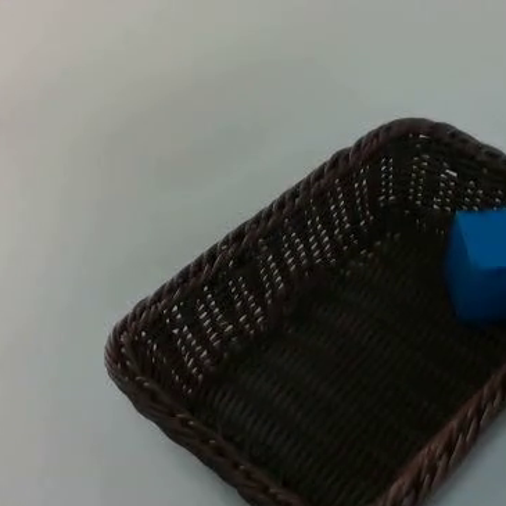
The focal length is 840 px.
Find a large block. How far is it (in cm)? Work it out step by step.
Position in the image: (498, 264)
Edges: (500, 208), (500, 320)
Size in pixels = 320 − 208 = 112 px
Real size ≈ 6.9 cm
Depth = focal length × real size ÷ size in pixels = 840 × 6.9 ÷ 112 = 51.8 cm
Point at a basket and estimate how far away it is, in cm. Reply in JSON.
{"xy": [236, 246], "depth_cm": 50.0}
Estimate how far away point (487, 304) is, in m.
0.521
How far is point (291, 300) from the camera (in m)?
0.545
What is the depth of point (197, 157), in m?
0.663
